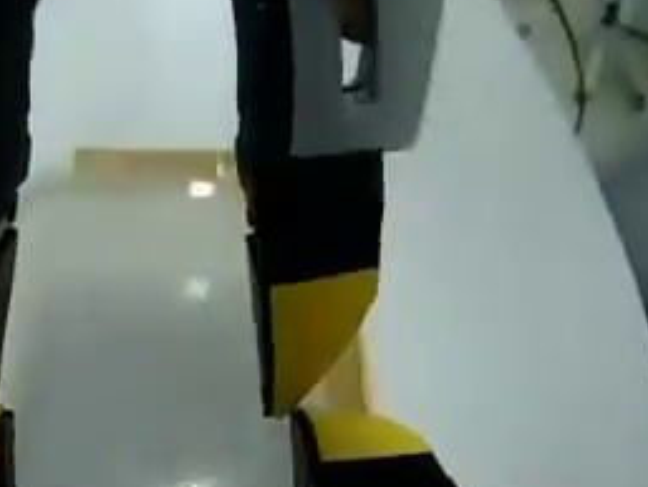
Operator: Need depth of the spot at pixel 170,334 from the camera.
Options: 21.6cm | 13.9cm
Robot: 21.6cm
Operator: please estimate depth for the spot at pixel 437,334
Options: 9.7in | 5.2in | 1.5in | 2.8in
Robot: 9.7in
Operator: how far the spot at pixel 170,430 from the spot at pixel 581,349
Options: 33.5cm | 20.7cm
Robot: 20.7cm
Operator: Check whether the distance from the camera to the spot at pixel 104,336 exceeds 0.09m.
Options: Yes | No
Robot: Yes
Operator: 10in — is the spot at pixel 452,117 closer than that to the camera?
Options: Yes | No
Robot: No
